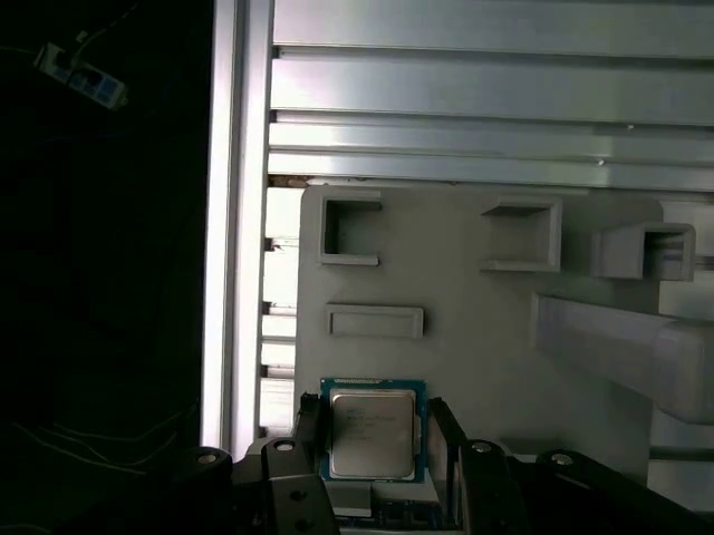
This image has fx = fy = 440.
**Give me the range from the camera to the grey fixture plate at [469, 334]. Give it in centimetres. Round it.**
27

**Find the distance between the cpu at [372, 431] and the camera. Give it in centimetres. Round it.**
15

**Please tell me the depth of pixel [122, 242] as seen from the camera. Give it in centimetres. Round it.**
113

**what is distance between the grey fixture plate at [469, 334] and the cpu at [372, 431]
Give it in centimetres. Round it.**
13

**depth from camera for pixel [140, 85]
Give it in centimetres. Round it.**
111

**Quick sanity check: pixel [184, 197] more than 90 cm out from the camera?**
Yes.

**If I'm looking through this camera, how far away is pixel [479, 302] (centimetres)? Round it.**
27

